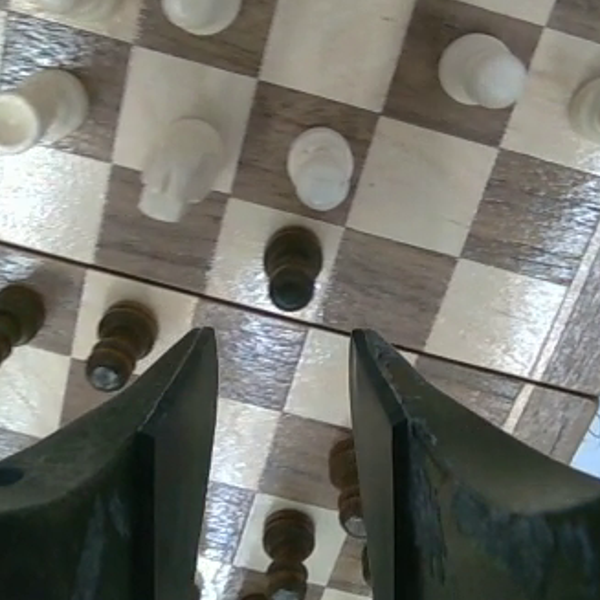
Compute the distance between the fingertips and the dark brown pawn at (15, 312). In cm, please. 7.8 cm
